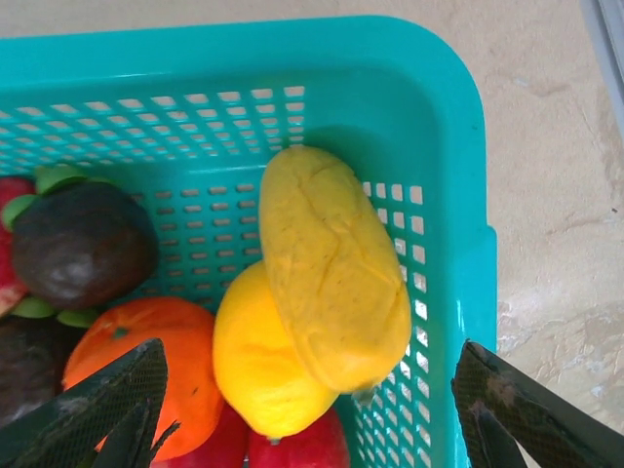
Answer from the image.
Which is the closer of the two, the point at (577, 74) or the point at (316, 167)? Format: JSON
Answer:
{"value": "point at (316, 167)"}
So which is further, the point at (303, 168) or the point at (608, 25)? Format: JSON
Answer:
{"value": "point at (608, 25)"}
Based on this photo, what's the distance between the point at (379, 185) and the point at (316, 167), in millimetres? Format: JSON
Answer:
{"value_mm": 27}
What's the distance to the point at (117, 78) from the camera position, in millimetres? Format: JSON
Answer:
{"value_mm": 105}
